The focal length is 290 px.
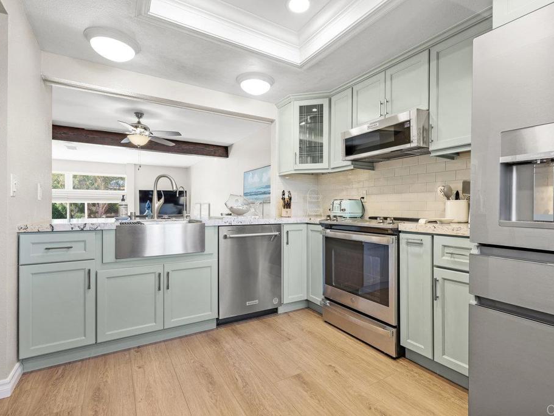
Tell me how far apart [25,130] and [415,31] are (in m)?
2.69

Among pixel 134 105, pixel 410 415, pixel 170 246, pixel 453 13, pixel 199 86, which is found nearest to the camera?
pixel 410 415

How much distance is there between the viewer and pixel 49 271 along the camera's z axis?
6.26 ft

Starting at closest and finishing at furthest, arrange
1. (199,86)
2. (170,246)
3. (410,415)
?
1. (410,415)
2. (170,246)
3. (199,86)

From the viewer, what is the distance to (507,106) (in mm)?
1106

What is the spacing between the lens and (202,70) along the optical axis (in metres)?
2.59

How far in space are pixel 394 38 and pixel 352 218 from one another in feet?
4.94

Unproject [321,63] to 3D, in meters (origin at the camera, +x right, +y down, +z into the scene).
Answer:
(0.37, -1.21, 2.43)

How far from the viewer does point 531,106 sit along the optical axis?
1040 millimetres

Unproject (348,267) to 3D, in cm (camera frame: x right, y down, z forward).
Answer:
(60, 49, 242)

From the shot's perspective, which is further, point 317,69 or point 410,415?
point 317,69

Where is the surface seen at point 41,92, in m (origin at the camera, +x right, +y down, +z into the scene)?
(-1.84, -0.90, 2.31)

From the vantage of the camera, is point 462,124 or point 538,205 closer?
point 538,205

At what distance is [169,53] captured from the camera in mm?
2324

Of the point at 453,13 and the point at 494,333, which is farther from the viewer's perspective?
the point at 453,13

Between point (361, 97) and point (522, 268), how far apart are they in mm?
2028

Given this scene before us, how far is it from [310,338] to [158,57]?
101 inches

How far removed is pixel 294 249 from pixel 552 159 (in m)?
2.18

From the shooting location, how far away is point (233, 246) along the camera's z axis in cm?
263

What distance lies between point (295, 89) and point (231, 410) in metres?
2.72

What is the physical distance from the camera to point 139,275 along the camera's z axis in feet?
7.26

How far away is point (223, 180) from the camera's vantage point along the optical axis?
6510 mm

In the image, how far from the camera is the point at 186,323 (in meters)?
2.39
